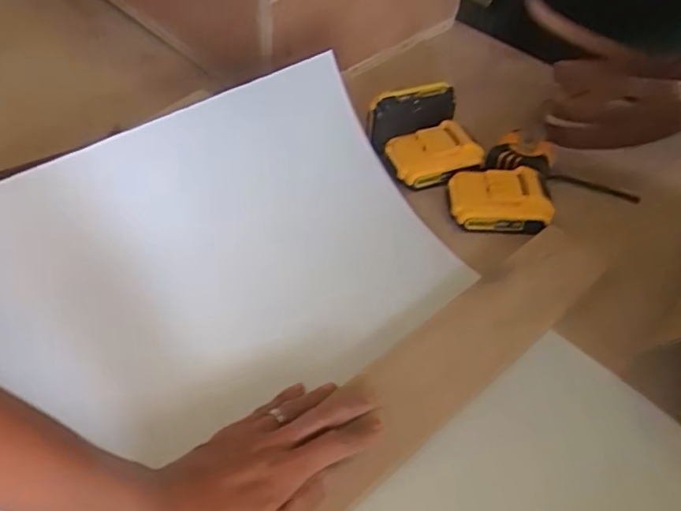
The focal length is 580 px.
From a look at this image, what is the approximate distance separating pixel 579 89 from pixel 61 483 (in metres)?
0.693

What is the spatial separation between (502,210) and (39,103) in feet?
2.108

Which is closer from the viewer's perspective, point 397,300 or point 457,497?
point 457,497

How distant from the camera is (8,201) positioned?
0.468 m

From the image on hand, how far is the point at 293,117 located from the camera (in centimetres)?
59.8

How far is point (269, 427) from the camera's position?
0.445m

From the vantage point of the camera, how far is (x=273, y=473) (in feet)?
1.315

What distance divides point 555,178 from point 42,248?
57.1 centimetres

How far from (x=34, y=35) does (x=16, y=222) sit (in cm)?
56.6

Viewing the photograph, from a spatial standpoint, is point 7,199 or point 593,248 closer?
point 7,199

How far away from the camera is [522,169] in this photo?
65.9 cm

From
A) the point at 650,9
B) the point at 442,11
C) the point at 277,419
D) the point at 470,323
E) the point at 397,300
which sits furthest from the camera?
the point at 650,9

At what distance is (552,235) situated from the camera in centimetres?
63.1

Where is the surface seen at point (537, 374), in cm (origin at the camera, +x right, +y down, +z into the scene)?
(18.0, 10.9, 53.0)

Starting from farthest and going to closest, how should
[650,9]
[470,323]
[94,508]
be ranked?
[650,9], [470,323], [94,508]

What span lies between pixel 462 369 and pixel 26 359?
38.3 cm

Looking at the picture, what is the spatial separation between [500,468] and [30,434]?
0.369m

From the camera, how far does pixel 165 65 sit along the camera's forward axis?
2.816 feet

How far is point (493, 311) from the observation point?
55.8cm

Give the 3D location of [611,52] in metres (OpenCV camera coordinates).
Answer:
(0.356, -0.267, 0.762)

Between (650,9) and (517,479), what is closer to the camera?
(517,479)

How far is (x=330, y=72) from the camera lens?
24.24 inches

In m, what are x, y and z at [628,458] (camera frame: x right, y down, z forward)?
(0.245, 0.173, 0.492)
